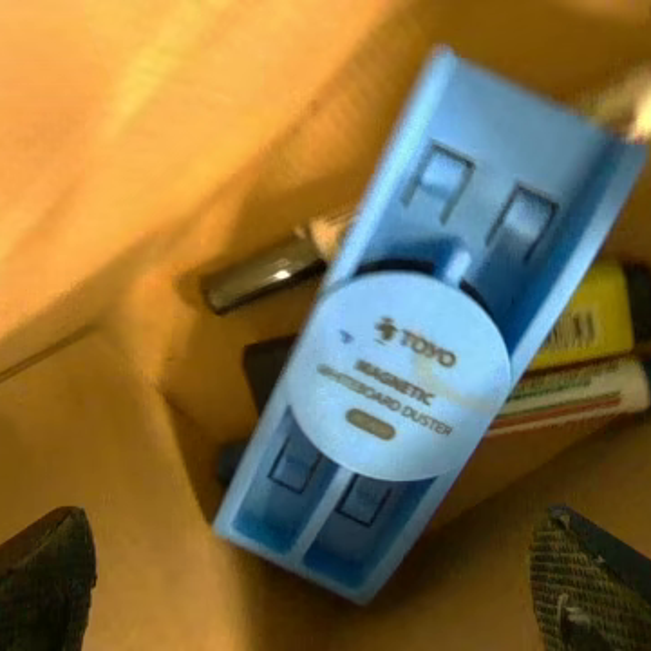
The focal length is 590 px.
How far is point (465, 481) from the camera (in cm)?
19.1
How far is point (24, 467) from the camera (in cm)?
14.1
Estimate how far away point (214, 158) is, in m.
0.142
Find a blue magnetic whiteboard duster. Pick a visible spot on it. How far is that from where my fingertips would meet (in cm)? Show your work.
Where the fingertips would meet: pixel (312, 535), depth ≈ 9.5 cm
Blue magnetic whiteboard duster: pixel (503, 179), depth ≈ 13.6 cm
Forward = object depth − fingertip depth = 13.6 − 9.5 = 4.1 cm
Right of the fingertips ≈ 4.4 cm
Down from the fingertips ≈ -6.8 cm
Total distance = √(forward² + right² + down²) = √(4.1² + 4.4² + (-6.8)²) = 9.1 cm
